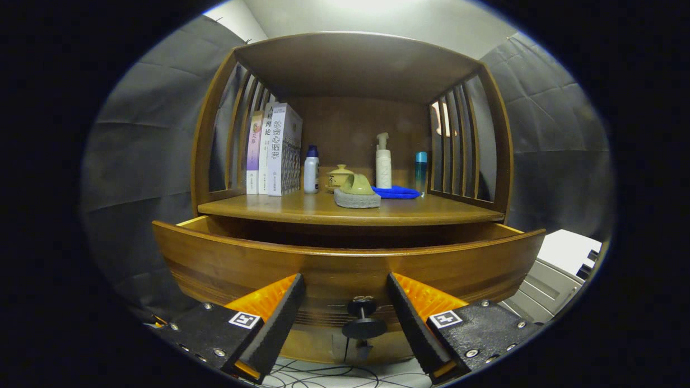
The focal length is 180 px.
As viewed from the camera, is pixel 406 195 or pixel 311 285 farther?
pixel 406 195

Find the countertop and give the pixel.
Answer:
(295,209)

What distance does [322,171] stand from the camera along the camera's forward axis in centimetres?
57.0

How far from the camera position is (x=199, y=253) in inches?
5.52

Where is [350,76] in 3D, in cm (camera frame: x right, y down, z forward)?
(1.6, -36.3, 39.9)

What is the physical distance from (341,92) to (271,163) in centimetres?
35.6

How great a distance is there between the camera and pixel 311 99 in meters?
0.542

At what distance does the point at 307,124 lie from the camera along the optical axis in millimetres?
554

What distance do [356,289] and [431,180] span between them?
1.708 ft

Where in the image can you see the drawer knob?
[363,322]

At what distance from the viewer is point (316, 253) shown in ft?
0.449

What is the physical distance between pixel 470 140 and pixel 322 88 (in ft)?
1.481

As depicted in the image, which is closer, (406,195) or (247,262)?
(247,262)

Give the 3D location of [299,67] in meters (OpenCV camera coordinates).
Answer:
(-0.112, -0.362, 0.339)

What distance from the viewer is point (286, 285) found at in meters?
0.117

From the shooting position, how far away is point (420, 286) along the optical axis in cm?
10.7

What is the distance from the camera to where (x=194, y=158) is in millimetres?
216

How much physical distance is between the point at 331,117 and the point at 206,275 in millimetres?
578
